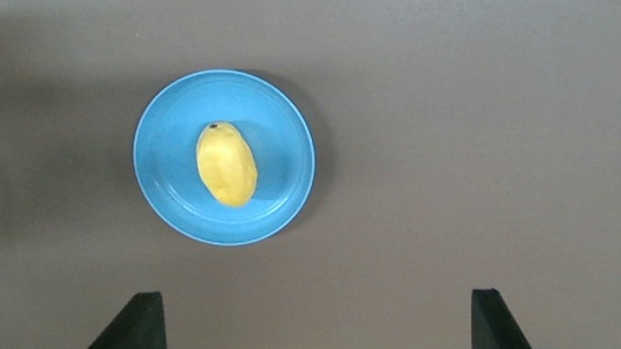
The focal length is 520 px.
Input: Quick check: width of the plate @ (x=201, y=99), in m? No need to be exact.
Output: Roughly 0.20 m.
